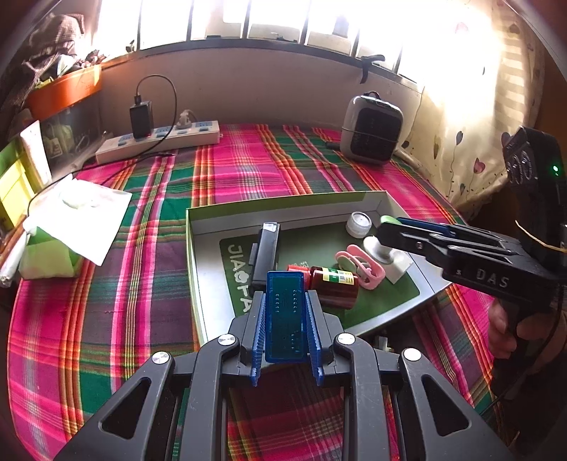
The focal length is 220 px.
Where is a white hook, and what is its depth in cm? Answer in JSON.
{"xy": [386, 257], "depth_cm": 20.2}
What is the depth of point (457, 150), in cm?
43.5
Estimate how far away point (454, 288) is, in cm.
21.4
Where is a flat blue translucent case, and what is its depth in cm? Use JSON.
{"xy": [285, 319], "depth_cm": 11.2}
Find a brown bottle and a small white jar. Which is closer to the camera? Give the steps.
Brown bottle: pixel (335, 289), depth ≈ 15.7 cm
Small white jar: pixel (359, 223), depth ≈ 23.3 cm
Depths: 15.7 < 23.3
Answer: brown bottle
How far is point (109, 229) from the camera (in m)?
0.187
